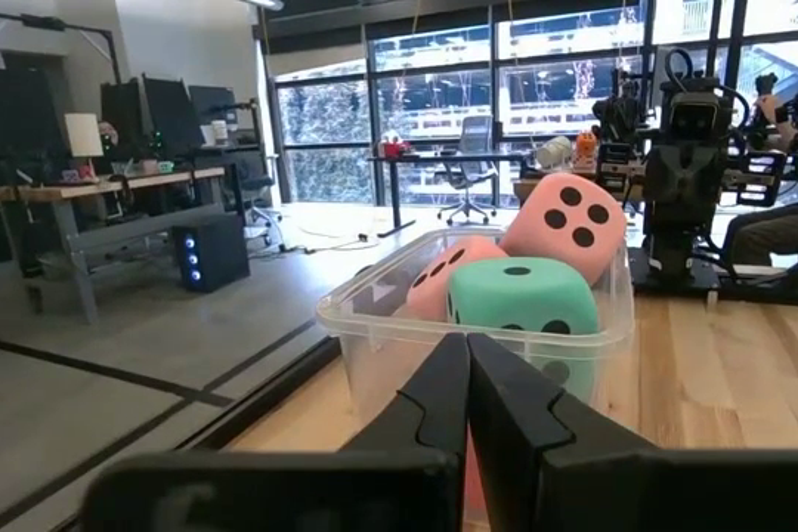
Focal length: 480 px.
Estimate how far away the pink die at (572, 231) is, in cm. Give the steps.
Real size ≈ 7.9 cm
Opposite edges: (527, 202), (613, 257)
Apparent size = sqrt((613 - 527)^2 + (257 - 202)^2) = 102 px
Distance = focal length * real size / apparent size = 480 * 7.9 / 102 = 37.2 cm
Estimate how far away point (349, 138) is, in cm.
554.6
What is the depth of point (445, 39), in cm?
501.0
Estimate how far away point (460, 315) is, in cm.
28.0
